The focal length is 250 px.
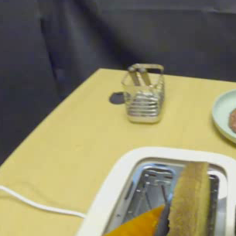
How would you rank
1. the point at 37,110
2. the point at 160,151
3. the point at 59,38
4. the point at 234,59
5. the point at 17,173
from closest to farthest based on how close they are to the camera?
the point at 160,151 → the point at 17,173 → the point at 234,59 → the point at 59,38 → the point at 37,110

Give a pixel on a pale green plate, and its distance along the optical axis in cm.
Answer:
(224, 119), 47.6 cm

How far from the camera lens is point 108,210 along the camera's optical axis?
0.598 ft

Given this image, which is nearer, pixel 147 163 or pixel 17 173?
pixel 147 163

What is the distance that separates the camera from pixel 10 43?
76.3cm

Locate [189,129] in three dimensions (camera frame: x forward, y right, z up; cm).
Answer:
(49.3, 14.5, -2.8)

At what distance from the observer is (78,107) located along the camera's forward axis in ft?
2.107

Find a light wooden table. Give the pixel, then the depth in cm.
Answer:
(60, 157), 48.5 cm

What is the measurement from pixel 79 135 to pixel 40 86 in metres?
0.466

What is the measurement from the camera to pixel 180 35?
0.694m

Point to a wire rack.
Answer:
[144,94]

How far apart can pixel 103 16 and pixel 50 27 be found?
210 mm

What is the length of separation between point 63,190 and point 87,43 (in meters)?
0.604

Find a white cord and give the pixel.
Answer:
(22,198)

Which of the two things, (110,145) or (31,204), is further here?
(110,145)

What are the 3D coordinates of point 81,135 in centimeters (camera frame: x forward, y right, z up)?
(54.0, -8.3, -4.2)

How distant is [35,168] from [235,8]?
684mm

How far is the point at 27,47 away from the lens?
2.675 feet

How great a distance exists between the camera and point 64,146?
51.2 centimetres

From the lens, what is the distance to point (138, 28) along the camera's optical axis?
73.1cm

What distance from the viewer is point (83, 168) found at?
450mm
